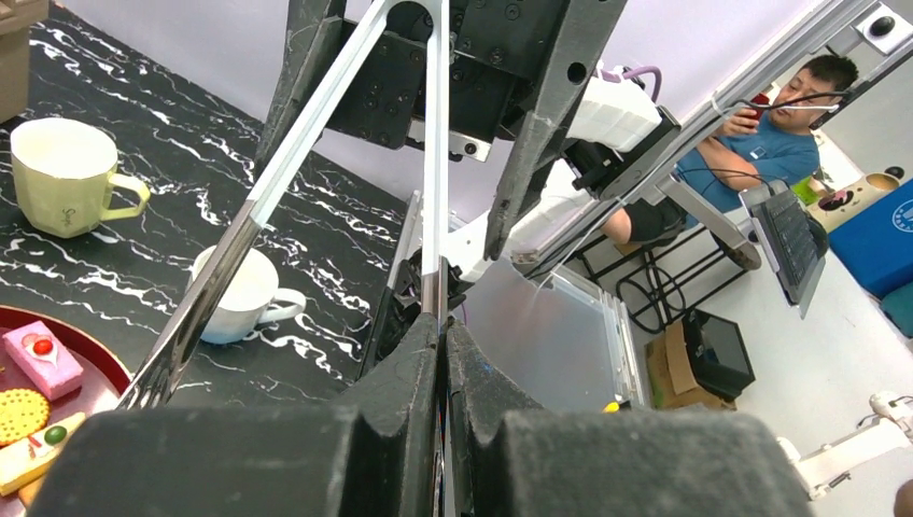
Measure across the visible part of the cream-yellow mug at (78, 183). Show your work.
Actual span ~ 11.8 cm
Edge pixels: (58, 118), (93, 228)
Span in the image = sqrt((93 - 58)**2 + (228 - 118)**2) = 115 px
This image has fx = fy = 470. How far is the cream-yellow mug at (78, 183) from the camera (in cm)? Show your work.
Depth = focal length * actual span / span in the image = 470 * 11.8 / 115 = 48.2 cm
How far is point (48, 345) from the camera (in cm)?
41.0
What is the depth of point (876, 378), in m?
1.766
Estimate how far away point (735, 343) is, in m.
2.303
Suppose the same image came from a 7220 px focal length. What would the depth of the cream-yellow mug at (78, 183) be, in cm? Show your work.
Depth = focal length * actual span / span in the image = 7220 * 11.8 / 115 = 740.8 cm
